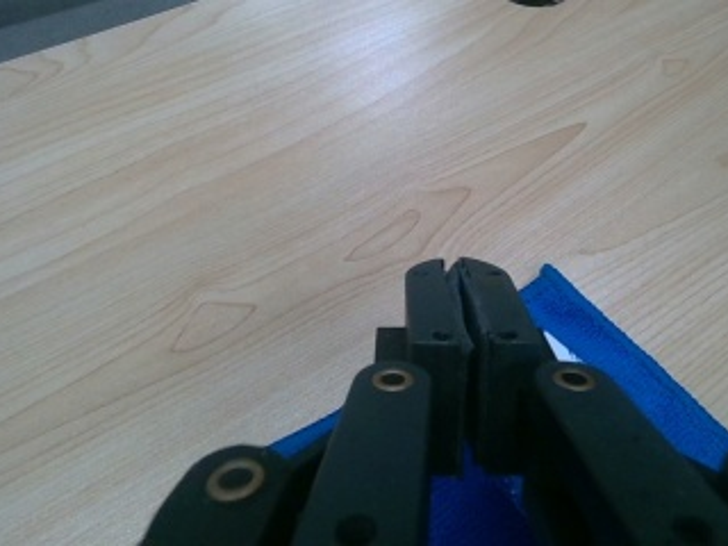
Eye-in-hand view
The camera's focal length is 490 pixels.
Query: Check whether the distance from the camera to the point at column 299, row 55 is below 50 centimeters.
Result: yes
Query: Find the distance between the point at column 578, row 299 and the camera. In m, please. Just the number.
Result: 0.175
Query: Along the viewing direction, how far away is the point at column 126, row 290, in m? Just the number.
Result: 0.184
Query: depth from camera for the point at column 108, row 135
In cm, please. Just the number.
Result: 22.4
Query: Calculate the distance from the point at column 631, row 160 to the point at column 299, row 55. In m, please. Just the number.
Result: 0.169
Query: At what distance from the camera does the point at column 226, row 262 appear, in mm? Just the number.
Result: 189
